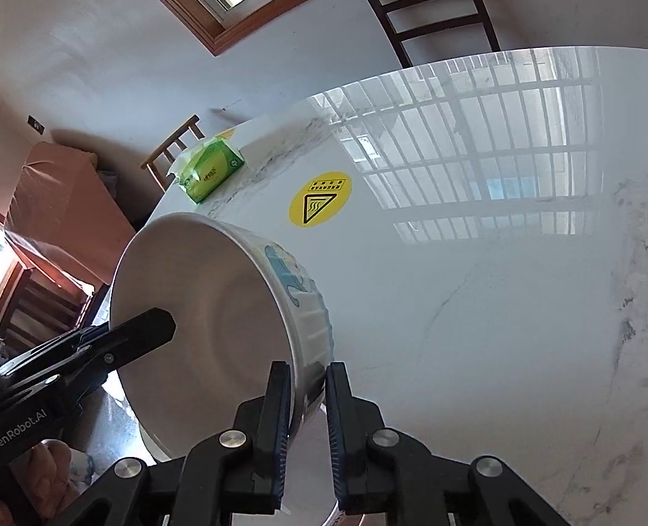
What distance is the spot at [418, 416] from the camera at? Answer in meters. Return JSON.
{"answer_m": 0.235}

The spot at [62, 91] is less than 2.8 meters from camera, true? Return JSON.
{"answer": true}

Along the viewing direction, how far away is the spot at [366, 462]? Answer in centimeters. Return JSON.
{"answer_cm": 7.2}

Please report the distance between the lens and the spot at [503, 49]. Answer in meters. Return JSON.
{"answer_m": 0.844}

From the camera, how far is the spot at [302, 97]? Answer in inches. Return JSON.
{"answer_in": 51.3}

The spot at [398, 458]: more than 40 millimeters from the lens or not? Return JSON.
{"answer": true}

